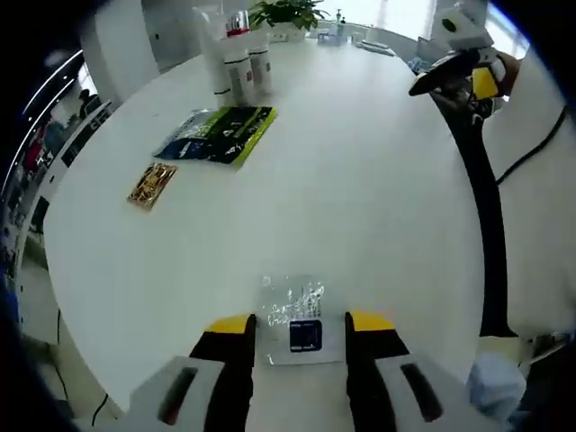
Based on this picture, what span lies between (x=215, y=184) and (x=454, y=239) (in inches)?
9.59

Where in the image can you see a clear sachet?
(294, 317)

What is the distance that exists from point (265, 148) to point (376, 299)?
6.96 inches

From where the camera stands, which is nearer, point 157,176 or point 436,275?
point 436,275

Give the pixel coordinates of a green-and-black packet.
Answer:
(236, 133)

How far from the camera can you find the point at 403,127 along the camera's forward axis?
21.7 centimetres

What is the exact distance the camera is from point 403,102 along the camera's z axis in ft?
0.864

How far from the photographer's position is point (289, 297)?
4.92 inches

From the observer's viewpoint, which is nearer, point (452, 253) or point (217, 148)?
point (452, 253)

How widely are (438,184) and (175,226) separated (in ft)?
0.917

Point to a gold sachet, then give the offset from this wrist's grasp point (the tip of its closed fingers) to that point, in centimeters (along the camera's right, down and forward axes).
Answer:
(152,184), offset (-16.8, -10.2, 5.0)

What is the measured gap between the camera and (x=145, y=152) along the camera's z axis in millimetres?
208

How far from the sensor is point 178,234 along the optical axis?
5.78 inches

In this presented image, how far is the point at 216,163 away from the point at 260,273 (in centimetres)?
12.7

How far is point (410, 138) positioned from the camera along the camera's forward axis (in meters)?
0.206

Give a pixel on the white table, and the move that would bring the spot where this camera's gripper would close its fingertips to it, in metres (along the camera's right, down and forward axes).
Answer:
(378, 198), offset (0.077, -0.077, 0.036)

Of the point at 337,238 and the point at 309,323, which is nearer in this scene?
the point at 309,323

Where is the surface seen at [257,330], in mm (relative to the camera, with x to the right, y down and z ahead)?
(-26, 70, 115)

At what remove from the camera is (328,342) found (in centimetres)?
11.0

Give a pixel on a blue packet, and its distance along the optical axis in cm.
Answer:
[186,137], 20.7 cm

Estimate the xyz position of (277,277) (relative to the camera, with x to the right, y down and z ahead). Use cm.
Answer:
(-1.3, 3.5, 13.1)

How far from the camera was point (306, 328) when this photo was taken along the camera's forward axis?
0.115 metres
